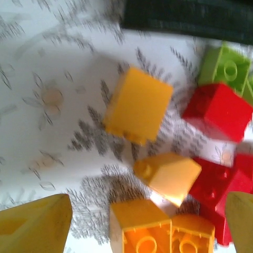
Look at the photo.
Operator: Teleop check — nudging the hand 3 centimetres forward, would it still be short of the orange-yellow brick at pixel x=140, y=237?
Robot: no
Operator: From the wrist camera's point of view, how high or low is the orange-yellow brick at pixel x=140, y=237 relative to the gripper's aim? Round it.
Robot: 4 centimetres down
